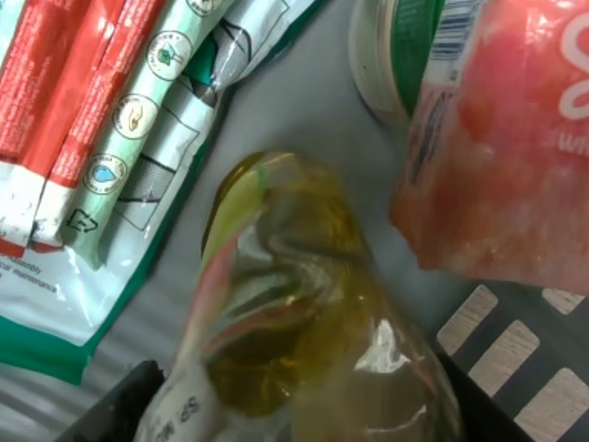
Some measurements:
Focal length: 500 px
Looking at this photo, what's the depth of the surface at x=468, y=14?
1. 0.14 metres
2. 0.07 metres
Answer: 2
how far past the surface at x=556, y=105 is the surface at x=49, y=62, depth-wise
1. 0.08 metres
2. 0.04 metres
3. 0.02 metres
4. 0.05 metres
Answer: 4
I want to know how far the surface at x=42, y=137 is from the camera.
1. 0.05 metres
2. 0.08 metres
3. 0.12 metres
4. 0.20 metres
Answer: 3
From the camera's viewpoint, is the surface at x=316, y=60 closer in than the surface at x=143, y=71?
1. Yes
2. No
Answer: 2
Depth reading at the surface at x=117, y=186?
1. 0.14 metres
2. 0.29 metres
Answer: 1
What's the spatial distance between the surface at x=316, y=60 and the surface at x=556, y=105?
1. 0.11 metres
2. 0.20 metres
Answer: 1
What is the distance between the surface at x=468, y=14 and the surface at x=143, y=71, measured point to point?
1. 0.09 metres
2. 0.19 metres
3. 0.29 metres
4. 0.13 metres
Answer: 1
